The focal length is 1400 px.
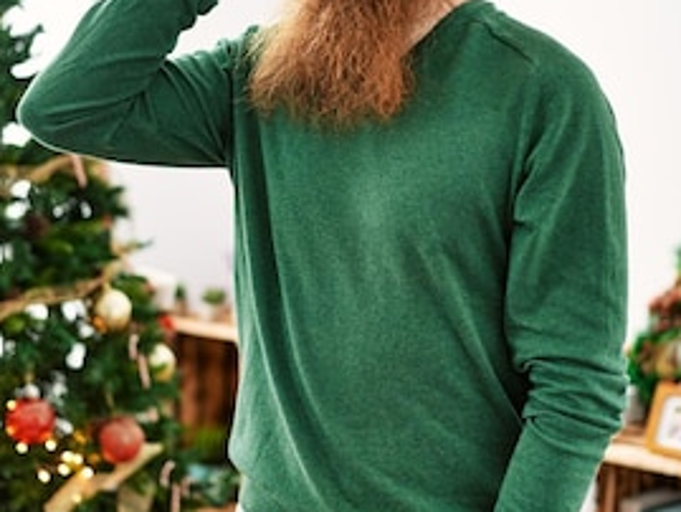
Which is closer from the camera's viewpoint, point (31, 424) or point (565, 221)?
point (565, 221)

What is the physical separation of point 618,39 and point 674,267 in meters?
0.46

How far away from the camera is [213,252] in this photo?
3460 mm

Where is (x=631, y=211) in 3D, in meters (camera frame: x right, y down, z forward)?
(0.58, -0.09, 2.79)

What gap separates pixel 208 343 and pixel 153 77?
6.75 ft

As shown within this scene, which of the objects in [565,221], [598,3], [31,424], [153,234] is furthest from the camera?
[153,234]

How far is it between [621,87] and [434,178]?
164 cm

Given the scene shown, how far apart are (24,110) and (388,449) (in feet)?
1.57

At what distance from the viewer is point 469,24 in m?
1.30

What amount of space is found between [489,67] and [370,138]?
125 mm

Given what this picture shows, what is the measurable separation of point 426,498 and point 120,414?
1176 mm

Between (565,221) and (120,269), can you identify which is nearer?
(565,221)

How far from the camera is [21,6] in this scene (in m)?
2.31

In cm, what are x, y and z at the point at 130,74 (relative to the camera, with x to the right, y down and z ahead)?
(-20, -17, 130)

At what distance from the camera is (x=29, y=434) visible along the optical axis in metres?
2.24

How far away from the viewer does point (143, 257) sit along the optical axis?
10.8 ft

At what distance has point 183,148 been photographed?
1.40 metres

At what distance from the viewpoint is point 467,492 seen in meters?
1.28

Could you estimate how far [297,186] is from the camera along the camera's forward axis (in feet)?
4.27

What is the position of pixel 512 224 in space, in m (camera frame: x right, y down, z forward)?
(0.15, -0.03, 1.25)

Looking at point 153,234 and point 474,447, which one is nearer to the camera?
point 474,447

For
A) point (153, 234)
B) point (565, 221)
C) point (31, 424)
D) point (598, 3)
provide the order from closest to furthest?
point (565, 221), point (31, 424), point (598, 3), point (153, 234)

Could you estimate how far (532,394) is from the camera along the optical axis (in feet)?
4.01
